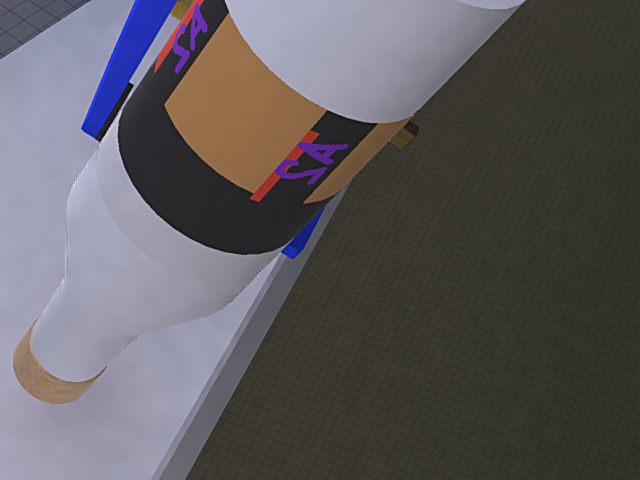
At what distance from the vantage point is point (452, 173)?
5.206 ft

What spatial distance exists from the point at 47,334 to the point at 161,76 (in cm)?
12.7

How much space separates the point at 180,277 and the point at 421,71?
0.10 metres

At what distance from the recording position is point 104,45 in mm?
534

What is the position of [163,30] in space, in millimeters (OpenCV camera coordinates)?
(-80, -107, 539)

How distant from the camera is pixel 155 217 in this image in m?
0.28

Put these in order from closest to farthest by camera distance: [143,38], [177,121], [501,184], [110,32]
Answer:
[177,121] → [143,38] → [110,32] → [501,184]

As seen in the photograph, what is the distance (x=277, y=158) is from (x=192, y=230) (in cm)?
3.7

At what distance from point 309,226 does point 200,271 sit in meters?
0.05

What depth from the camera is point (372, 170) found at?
5.234 feet

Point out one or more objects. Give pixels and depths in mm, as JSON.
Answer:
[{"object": "bottle", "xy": [233, 161], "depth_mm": 255}]

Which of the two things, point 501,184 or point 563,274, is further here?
point 501,184

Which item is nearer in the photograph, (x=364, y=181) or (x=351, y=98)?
(x=351, y=98)

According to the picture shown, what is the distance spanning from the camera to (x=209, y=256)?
0.929 feet

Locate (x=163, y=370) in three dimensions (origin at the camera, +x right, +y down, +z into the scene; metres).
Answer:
(-0.061, 0.051, 0.415)

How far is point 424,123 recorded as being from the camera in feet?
5.42

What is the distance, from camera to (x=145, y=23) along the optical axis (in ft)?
1.08

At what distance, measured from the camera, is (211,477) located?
50.94 inches
